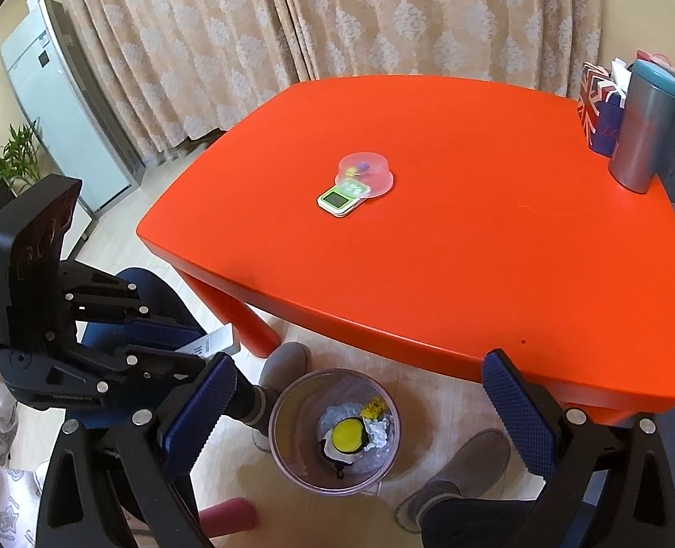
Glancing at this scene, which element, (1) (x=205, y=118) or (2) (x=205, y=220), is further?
(1) (x=205, y=118)

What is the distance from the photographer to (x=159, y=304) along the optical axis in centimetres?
31.3

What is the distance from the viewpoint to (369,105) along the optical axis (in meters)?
0.435

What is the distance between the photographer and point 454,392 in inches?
22.84

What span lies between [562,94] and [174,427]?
1471mm

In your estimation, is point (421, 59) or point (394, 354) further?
point (421, 59)

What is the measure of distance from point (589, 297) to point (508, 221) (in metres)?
0.101

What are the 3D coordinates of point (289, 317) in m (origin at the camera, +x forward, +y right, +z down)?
(0.266, -0.044, 0.039)

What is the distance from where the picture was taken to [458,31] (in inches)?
31.45

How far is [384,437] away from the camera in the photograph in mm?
501

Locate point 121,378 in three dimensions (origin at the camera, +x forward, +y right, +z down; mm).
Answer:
(131, -127, 61)

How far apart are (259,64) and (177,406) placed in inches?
58.71

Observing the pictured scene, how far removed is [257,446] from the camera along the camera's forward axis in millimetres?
594

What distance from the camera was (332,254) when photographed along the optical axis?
260 millimetres

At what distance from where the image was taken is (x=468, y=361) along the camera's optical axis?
0.180 meters

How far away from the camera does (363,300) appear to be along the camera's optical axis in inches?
8.87

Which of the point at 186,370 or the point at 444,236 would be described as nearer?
the point at 186,370

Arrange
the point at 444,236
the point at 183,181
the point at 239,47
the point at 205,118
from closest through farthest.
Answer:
1. the point at 444,236
2. the point at 183,181
3. the point at 239,47
4. the point at 205,118

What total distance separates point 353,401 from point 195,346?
47.3 cm

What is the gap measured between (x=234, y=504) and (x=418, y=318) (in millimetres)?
639

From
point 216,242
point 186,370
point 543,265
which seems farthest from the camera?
point 216,242

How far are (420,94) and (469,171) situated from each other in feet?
0.815

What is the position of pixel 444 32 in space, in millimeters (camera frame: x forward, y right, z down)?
(836, 407, -969)
